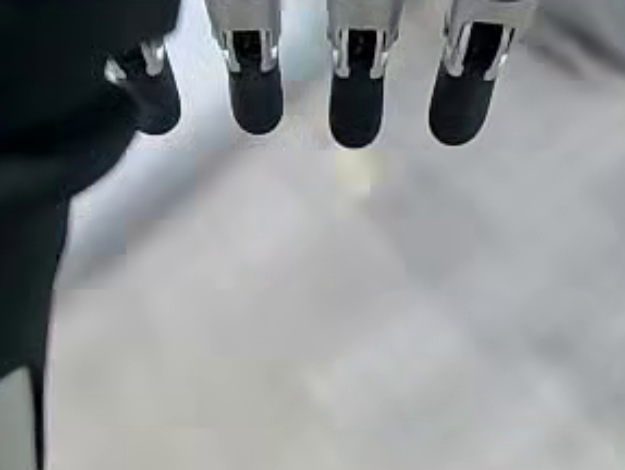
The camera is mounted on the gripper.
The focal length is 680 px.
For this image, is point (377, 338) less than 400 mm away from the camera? nope
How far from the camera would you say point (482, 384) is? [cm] about 77.1 cm
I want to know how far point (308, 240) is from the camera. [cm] about 103.7 cm
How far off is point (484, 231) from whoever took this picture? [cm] about 87.7 cm
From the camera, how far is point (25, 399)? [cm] about 9.0 cm
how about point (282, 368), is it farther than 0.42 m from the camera yep
